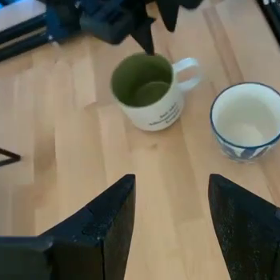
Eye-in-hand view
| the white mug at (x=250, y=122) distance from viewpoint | 39.2 cm |
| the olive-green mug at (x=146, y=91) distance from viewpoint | 45.7 cm |
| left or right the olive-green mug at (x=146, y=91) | left |
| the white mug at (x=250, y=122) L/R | right |
